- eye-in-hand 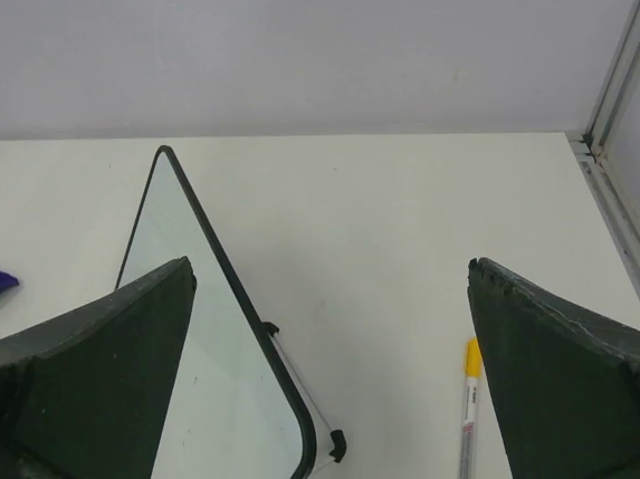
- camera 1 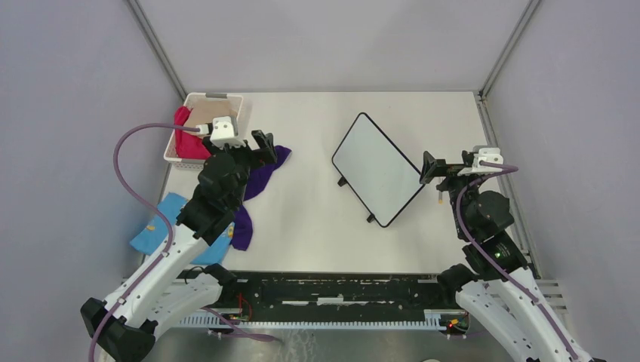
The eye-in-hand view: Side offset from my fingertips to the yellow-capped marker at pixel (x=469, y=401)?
right by 12 centimeters
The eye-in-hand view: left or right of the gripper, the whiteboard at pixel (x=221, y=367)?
left
